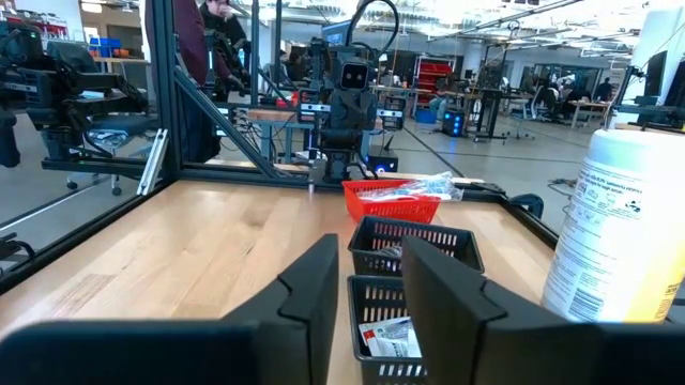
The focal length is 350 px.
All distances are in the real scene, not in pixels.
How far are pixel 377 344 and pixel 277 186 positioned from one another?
497 millimetres

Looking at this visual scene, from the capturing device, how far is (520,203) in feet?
2.329

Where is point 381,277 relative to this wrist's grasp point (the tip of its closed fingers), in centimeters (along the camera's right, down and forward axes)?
(3.0, 6.9, 24.2)

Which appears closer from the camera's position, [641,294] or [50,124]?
[641,294]

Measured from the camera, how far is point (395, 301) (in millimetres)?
352

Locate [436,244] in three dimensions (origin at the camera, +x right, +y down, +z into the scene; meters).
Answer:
(0.133, 0.075, 0.486)

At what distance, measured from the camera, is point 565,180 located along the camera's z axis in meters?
3.820

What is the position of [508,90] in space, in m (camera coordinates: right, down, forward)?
(2.457, -1.474, 5.053)

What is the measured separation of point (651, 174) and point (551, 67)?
18.723 ft

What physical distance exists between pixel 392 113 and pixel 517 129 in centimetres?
545.7

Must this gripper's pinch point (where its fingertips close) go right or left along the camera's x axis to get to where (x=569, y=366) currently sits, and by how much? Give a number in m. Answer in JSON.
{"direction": "right", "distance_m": 0.017}

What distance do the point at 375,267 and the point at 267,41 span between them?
319.5 cm

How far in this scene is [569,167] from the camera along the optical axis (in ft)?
14.151

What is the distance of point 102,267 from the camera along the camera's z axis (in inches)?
16.55

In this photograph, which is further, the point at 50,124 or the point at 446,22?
the point at 446,22

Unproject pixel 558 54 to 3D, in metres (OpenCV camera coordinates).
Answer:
(3.104, -1.960, 4.917)

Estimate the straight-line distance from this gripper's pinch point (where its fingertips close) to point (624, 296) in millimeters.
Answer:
357

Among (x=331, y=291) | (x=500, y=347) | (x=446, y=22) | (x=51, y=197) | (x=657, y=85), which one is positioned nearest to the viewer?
(x=500, y=347)

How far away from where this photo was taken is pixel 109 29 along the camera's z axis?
4016mm

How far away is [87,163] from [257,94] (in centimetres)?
146.6

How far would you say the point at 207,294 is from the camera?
0.389 m

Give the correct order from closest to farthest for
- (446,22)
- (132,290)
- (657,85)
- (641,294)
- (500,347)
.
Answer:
(500,347)
(641,294)
(132,290)
(657,85)
(446,22)

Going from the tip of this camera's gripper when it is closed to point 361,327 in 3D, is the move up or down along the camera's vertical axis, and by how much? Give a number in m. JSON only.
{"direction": "down", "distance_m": 0.116}

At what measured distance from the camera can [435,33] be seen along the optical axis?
471.9 centimetres

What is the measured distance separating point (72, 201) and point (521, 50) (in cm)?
558.2

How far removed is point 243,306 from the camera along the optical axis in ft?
0.206

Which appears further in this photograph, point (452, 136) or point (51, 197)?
point (452, 136)
